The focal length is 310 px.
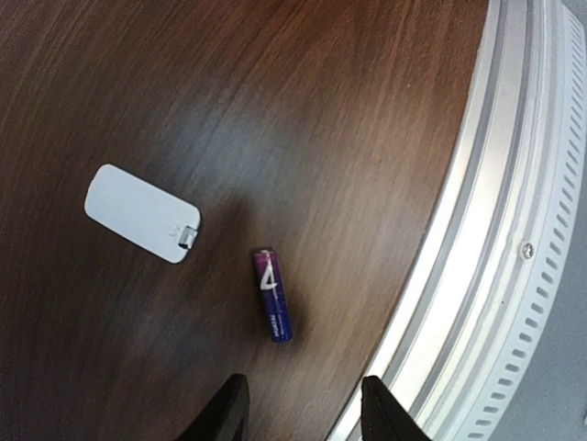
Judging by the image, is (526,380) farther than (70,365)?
Yes

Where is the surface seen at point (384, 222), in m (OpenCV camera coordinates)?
(0.042, -0.004, 0.151)

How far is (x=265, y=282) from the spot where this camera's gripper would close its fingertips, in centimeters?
5.3

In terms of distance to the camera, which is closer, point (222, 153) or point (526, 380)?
point (222, 153)

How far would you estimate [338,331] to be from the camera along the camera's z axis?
0.148 meters

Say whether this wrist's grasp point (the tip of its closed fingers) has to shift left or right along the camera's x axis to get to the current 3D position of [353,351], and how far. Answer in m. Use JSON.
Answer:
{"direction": "right", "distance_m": 0.026}

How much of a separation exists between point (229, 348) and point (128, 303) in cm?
5.5

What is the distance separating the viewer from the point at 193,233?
0.130 metres

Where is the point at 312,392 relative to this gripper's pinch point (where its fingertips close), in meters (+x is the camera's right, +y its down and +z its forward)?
(0.005, 0.032, 0.054)

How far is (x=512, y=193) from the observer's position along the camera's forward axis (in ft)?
0.537

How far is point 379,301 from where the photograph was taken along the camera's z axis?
151mm

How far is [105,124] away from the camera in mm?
129

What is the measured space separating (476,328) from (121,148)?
0.220m

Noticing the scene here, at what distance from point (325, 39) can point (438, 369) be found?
0.648 ft

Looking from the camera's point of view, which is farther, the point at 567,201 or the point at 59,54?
the point at 567,201

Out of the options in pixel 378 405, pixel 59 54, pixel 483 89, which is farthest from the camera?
pixel 483 89

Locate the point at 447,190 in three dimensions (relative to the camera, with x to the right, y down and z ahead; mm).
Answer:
(80, -22, 157)

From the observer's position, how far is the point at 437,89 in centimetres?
15.6

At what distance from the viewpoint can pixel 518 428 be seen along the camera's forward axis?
0.556 feet

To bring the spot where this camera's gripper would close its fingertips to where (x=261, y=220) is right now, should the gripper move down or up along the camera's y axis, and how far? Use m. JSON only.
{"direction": "up", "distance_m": 0.058}

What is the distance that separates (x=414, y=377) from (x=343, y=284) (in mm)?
72

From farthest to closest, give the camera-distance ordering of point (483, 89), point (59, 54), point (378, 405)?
point (483, 89) > point (59, 54) > point (378, 405)

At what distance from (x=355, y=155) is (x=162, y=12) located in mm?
135

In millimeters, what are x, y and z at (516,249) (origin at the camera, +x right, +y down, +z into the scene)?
(137, 12, 164)

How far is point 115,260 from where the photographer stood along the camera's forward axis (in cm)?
13.1

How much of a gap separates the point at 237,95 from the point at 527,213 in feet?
0.623

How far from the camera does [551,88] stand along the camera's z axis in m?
0.172
